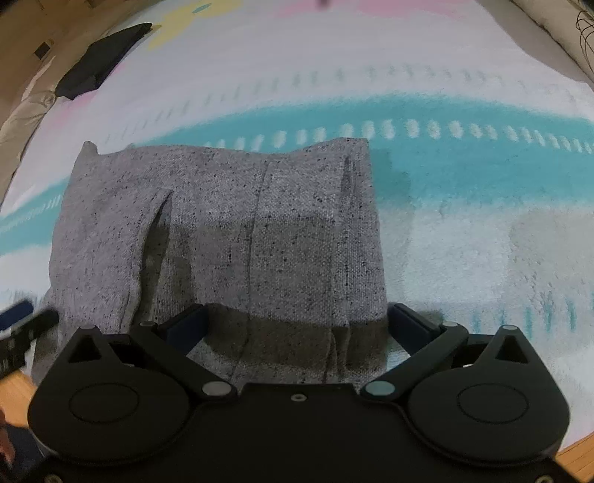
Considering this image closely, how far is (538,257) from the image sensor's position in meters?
0.14

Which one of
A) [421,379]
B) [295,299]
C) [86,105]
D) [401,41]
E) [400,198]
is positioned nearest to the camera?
[421,379]

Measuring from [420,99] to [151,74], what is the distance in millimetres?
382

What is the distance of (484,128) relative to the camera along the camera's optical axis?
0.562 feet

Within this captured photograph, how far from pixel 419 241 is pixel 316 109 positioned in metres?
0.14

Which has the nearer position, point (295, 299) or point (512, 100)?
point (295, 299)

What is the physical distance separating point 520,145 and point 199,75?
34.3 cm

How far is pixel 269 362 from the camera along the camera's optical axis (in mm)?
129

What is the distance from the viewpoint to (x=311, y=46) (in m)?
0.25

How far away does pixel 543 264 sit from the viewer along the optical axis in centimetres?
13.4

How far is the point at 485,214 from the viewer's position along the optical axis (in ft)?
0.50

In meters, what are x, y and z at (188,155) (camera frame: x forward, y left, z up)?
(0.170, 0.076, 0.068)

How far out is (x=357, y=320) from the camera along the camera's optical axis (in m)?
0.13

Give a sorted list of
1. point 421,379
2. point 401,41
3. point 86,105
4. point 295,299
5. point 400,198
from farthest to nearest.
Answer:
point 86,105 > point 401,41 > point 400,198 > point 295,299 > point 421,379

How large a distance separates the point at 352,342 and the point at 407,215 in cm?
8.7

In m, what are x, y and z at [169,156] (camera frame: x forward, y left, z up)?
(0.173, 0.093, 0.070)

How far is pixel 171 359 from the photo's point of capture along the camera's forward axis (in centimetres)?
7.1

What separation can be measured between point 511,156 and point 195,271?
230mm

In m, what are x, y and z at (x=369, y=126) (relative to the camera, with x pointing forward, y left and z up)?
(0.193, -0.051, 0.099)

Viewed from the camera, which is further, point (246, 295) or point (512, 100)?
point (512, 100)

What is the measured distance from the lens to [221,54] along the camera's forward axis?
0.28 m

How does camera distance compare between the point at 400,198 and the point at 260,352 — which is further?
the point at 400,198

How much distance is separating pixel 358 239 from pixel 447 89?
7.01 inches
